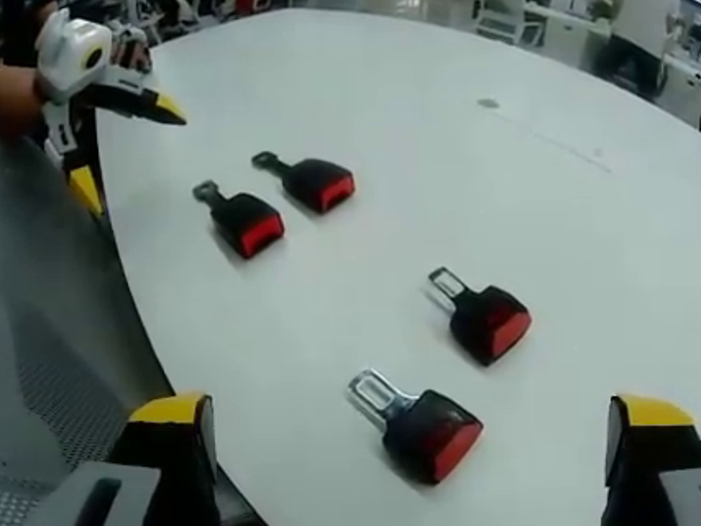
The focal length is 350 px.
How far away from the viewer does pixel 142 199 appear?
0.411 metres

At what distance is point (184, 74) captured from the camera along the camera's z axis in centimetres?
80.6

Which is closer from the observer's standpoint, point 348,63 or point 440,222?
point 440,222

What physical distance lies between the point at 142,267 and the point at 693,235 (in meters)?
0.754

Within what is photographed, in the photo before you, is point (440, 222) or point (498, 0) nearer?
point (440, 222)

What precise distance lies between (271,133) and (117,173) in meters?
0.268

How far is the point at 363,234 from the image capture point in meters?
0.350

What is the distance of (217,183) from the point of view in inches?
16.61

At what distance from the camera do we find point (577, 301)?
0.911 ft

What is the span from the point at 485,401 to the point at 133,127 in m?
0.763

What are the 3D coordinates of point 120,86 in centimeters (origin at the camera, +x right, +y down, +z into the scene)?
(-25.5, -18.3, 27.9)

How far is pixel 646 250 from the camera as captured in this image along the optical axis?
32.2cm

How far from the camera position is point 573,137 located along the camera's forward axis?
534mm

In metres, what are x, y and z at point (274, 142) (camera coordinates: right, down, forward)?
(-0.114, -0.175, 0.484)

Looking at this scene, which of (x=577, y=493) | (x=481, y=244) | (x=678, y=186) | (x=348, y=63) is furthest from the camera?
(x=348, y=63)

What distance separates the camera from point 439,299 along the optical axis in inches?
11.38

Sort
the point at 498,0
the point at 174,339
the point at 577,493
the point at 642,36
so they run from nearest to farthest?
the point at 577,493 → the point at 174,339 → the point at 642,36 → the point at 498,0

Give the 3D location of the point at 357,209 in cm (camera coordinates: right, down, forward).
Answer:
(0.7, -5.8, 37.8)

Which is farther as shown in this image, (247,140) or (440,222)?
(247,140)

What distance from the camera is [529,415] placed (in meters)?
0.211

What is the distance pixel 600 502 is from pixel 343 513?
7.00 inches

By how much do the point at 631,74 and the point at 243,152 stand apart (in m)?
2.895

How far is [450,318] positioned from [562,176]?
12.68 inches
